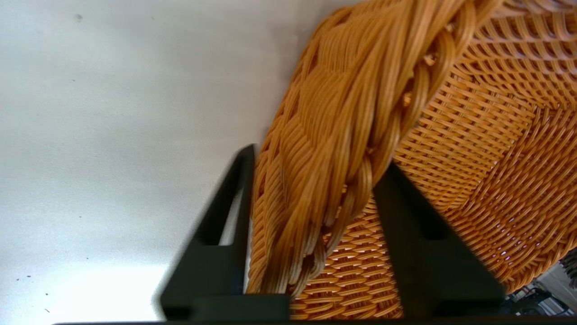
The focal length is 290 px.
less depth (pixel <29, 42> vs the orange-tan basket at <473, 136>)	pixel <29, 42>
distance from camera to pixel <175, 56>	11.7 centimetres
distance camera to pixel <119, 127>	12.5 centimetres
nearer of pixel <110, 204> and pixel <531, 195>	pixel <110, 204>
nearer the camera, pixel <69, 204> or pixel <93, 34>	pixel <93, 34>
